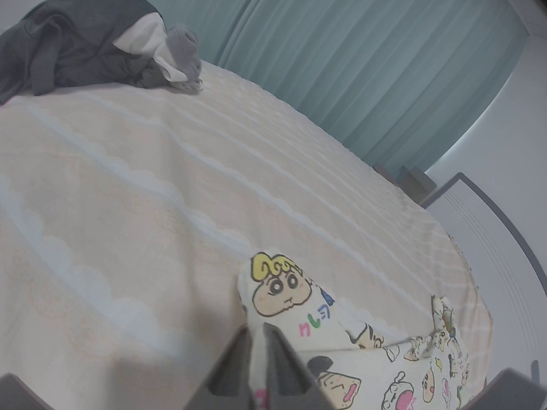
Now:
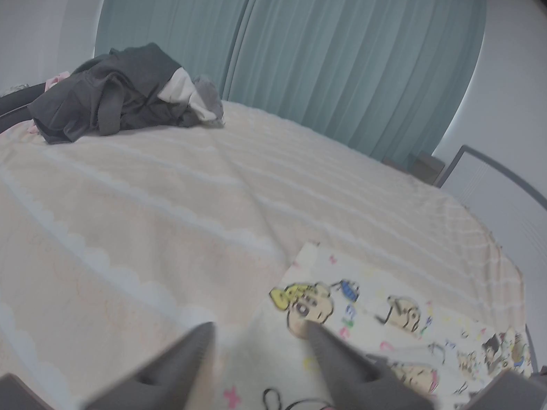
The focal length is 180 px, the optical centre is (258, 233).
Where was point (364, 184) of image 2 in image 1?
[355, 198]
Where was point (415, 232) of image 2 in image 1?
[403, 271]
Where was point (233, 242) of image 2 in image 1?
[111, 332]
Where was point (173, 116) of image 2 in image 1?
[131, 72]
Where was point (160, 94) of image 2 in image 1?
[116, 42]
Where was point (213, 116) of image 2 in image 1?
[183, 77]
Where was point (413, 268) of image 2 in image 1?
[397, 333]
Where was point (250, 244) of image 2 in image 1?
[140, 340]
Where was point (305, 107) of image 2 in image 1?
[304, 95]
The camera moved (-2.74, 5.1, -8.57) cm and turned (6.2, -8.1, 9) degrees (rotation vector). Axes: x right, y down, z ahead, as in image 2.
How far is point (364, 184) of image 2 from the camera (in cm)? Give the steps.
In image 1: (355, 198)
Lens distortion: too large to triangulate
Estimated depth: about 41.1 cm
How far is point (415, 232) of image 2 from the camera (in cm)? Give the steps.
In image 1: (403, 271)
Lens distortion: too large to triangulate
Estimated depth: about 30.5 cm
